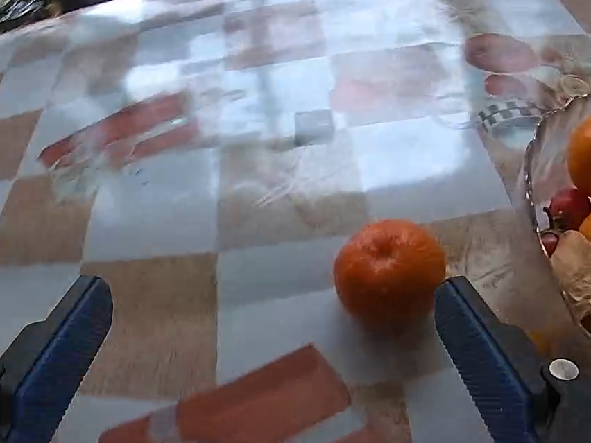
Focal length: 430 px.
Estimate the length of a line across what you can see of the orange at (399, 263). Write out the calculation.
Real size ≈ 4.0 cm
Edge pixels: (352, 316), (429, 231)
Apparent size = √((429 − 352)² + (316 − 231)²) = 115 px
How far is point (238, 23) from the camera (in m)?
0.296
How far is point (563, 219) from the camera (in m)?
0.128
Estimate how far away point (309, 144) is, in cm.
21.3
